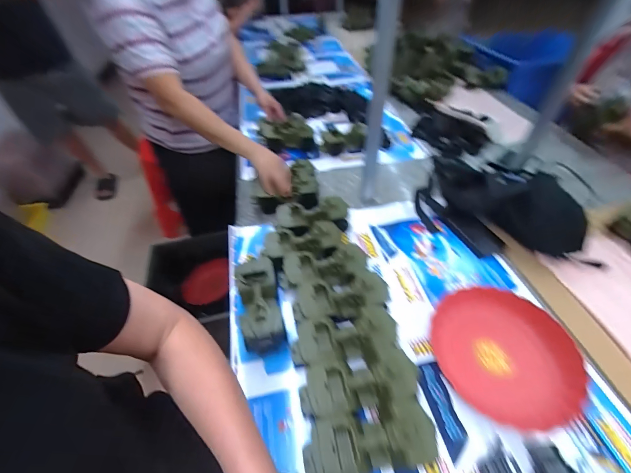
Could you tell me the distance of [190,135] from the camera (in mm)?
905

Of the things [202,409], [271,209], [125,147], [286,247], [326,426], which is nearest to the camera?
[202,409]

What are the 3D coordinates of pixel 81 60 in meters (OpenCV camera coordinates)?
(-1.154, -0.867, 1.465)

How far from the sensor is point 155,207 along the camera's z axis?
6.206 feet

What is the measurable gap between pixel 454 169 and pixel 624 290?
1.425 feet

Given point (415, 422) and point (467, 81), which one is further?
point (467, 81)

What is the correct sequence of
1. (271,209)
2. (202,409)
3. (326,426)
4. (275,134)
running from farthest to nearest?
(275,134) → (271,209) → (326,426) → (202,409)

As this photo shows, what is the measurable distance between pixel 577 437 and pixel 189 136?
3.608 ft

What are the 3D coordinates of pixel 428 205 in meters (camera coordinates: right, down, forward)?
(0.298, -0.083, 0.783)

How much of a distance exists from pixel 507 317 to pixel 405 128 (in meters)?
0.765

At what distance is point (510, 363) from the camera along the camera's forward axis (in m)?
0.533

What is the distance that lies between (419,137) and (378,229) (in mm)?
523

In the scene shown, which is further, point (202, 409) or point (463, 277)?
point (463, 277)

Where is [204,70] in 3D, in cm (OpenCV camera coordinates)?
(-33.8, -50.6, 90.6)

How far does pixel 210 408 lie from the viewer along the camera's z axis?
0.299 metres

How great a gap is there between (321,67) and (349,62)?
0.143 metres

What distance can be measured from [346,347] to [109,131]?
6.187 ft

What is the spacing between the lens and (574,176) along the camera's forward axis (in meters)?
0.853

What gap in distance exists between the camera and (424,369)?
0.530 m

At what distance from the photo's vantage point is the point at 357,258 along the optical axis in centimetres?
61.9

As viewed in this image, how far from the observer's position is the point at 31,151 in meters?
1.581

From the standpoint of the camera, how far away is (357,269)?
61.4 cm

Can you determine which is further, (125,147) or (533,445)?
(125,147)
